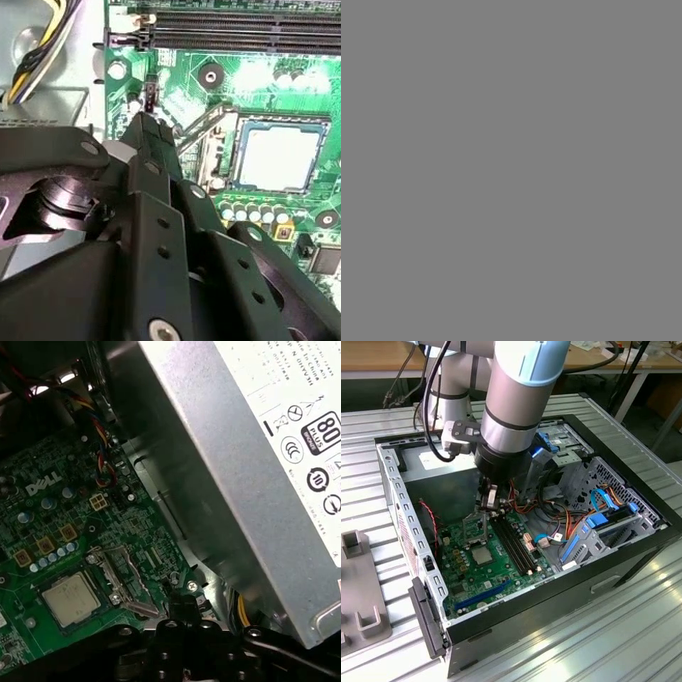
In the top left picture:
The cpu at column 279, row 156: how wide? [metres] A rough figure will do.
about 0.04 metres
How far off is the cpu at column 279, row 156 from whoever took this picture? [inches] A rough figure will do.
about 8 inches
